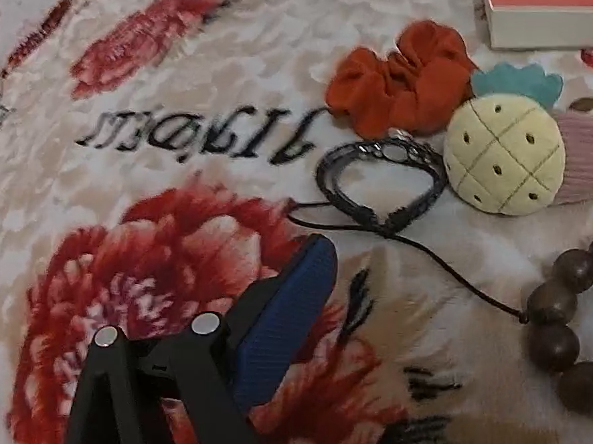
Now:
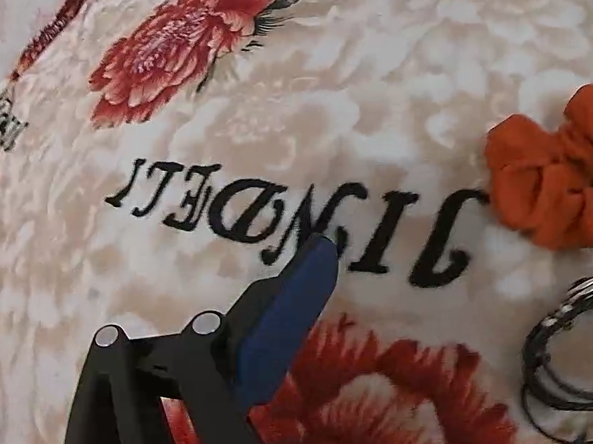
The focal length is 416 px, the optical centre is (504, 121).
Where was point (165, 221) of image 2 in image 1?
[118, 148]
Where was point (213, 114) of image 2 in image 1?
[163, 78]
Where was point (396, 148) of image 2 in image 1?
[283, 84]
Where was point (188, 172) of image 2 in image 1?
[139, 115]
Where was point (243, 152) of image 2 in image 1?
[181, 97]
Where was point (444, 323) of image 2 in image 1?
[284, 185]
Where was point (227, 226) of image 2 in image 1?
[159, 140]
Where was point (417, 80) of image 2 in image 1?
[309, 43]
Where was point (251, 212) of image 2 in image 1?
[177, 132]
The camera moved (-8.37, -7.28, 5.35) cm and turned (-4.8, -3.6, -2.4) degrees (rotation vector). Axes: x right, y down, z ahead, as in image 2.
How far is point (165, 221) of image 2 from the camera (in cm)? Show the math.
Match in image 1: (118, 148)
Lens distortion: too large to triangulate
Depth by eye ~ 18.4 cm
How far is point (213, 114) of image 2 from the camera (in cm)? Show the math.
Match in image 1: (163, 78)
Lens distortion: too large to triangulate
Depth by eye ~ 24.9 cm
